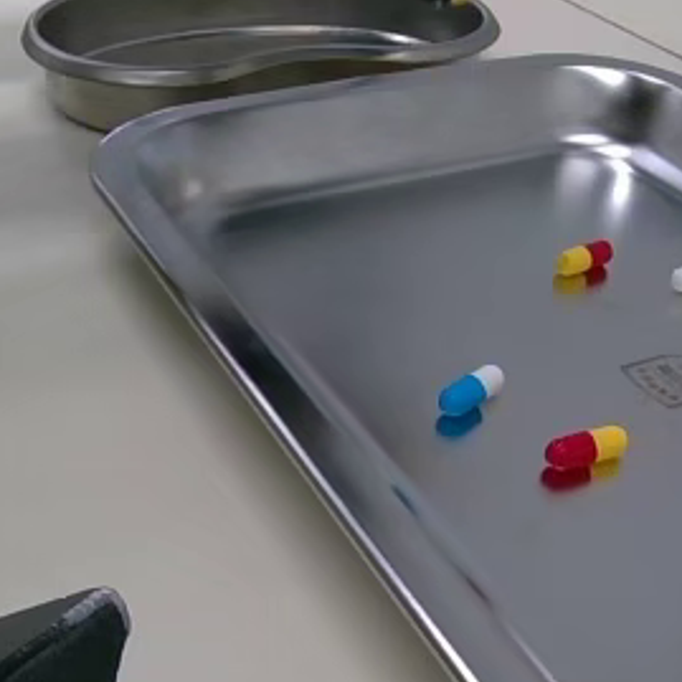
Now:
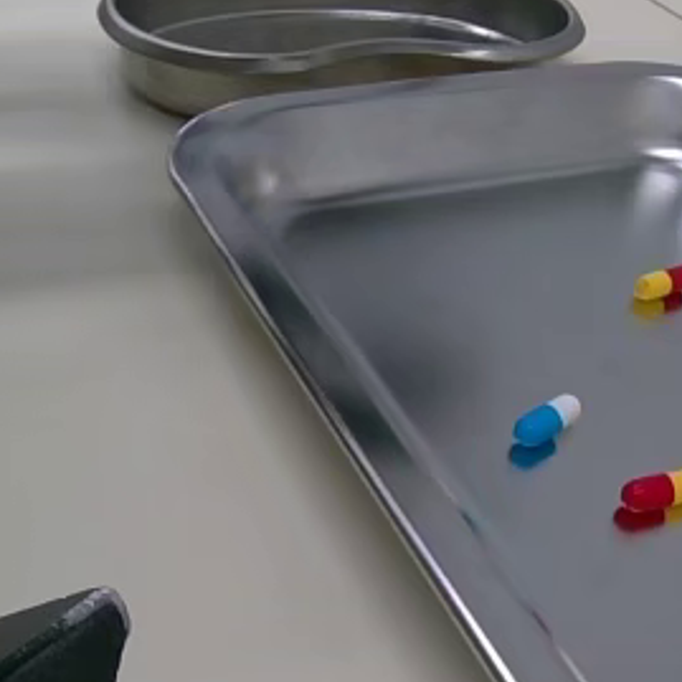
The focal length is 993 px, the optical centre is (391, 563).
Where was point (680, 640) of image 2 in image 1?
[609, 587]
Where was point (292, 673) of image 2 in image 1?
[228, 642]
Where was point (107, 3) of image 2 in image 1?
[30, 29]
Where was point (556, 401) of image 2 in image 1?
[479, 372]
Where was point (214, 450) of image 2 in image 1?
[146, 440]
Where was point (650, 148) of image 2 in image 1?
[567, 135]
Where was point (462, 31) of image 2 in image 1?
[380, 39]
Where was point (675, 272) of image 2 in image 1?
[594, 247]
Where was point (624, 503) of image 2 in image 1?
[549, 462]
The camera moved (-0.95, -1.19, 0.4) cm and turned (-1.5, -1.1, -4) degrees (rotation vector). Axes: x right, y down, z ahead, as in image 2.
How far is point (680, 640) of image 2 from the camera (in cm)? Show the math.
Same point in image 1: (609, 587)
Lens distortion: small
Without the rotation = (609, 587) rotated by (1.5, 1.1, 4) degrees = (628, 577)
Shift in y = 577 - 640 = -63 px
Pixels from centre = 577 - 563 = 14 px
Depth = (focal length * move down - pixels from centre * move ahead) / shift = (993 * (-1.19) - 14 * 0.4) / (-63) = (-1181.67 - 5.6) / (-63) = -1187.27 / (-63) = 18.8 cm
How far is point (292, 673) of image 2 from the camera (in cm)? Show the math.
Same point in image 1: (228, 642)
Lens distortion: small
Without the rotation = (228, 642) rotated by (1.5, 1.1, 4) degrees = (244, 605)
Shift in y = 605 - 673 = -68 px
Pixels from centre = 605 - 563 = 42 px
Depth = (focal length * move down - pixels from centre * move ahead) / shift = (993 * (-1.19) - 42 * 0.4) / (-68) = (-1181.67 - 16.8) / (-68) = -1198.47 / (-68) = 17.6 cm
